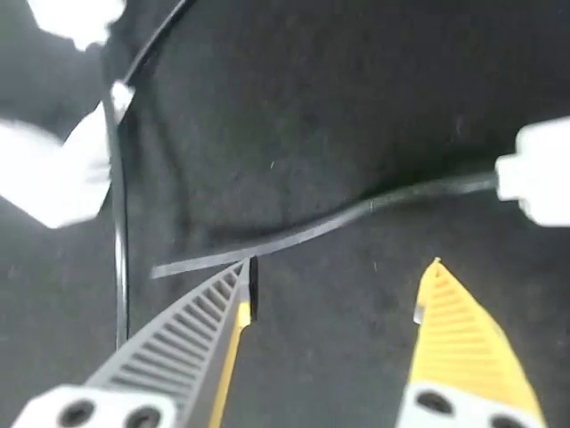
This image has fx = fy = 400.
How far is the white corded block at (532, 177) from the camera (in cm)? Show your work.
Physical size ~ 2.9 cm
Edges: (532, 125), (532, 219)
Size in the image = 219 - 125 = 94 px
Distance from the camera = focal length * physical size / size in the image = 400 * 2.9 / 94 = 12.3 cm
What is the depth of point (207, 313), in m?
0.107
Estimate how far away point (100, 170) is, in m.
0.168
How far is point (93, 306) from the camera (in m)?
0.202
